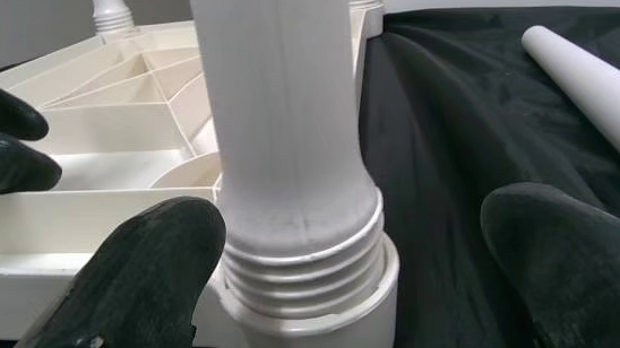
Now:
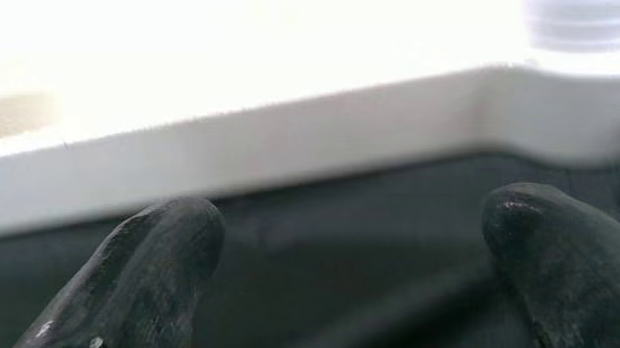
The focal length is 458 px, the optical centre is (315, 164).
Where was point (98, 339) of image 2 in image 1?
on the gripper
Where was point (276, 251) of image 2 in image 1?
out of view
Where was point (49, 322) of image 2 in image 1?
on the gripper
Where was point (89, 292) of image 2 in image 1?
on the gripper
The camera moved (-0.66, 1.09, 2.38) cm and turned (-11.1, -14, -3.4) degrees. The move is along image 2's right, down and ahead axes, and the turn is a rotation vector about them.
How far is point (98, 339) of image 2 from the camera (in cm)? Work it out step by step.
Same point in image 1: it moves with the camera, so can't triangulate
Depth by eye ≈ 5.8 cm
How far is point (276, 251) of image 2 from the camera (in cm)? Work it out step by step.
Same point in image 1: out of view, so can't triangulate
Depth by eye ≈ 14.4 cm
